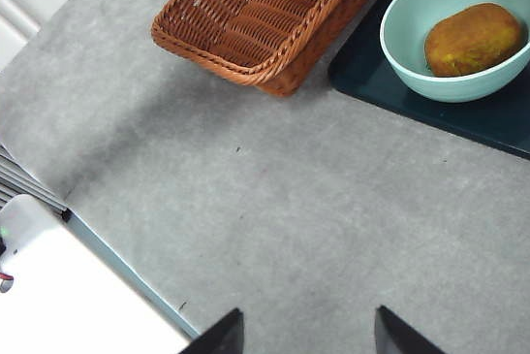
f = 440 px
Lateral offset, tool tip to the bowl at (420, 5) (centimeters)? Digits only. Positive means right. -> +9.4
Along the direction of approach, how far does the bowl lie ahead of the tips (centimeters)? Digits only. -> 29.9
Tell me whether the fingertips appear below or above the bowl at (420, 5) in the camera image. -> below
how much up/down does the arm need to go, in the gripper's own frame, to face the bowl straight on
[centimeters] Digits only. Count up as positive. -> +10.4
